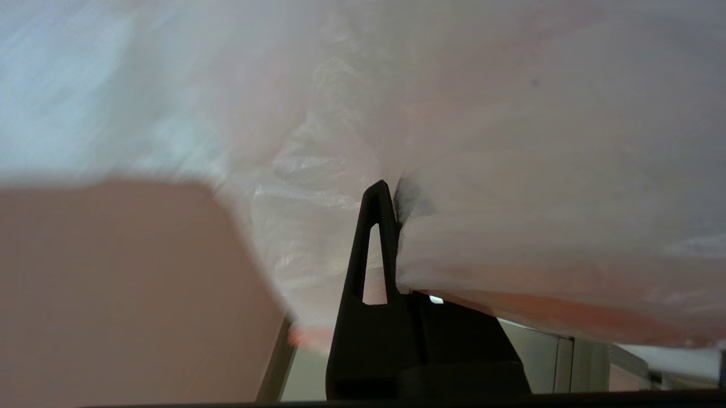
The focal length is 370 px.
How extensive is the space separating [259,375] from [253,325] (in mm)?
48

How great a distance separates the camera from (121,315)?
0.968 ft

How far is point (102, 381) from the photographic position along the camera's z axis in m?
0.28

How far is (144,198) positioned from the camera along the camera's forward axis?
12.57 inches

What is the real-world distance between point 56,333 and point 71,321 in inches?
0.44

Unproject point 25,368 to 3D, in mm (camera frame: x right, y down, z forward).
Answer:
(-238, 113, 258)

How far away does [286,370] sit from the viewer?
1.206 ft

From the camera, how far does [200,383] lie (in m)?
0.32

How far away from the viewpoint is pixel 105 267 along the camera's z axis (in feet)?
0.96

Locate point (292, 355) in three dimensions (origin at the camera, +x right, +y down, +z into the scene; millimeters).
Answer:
(-72, 150, 376)

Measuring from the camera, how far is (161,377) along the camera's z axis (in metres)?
0.31

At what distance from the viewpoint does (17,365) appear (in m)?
0.26

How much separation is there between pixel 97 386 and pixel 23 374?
0.05 metres

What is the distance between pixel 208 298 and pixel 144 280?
5.5 centimetres

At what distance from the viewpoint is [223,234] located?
35.4 centimetres

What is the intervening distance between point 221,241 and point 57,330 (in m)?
0.14

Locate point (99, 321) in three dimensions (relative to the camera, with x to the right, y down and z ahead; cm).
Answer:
(-20.7, 8.9, 28.6)

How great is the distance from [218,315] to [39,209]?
0.530 ft
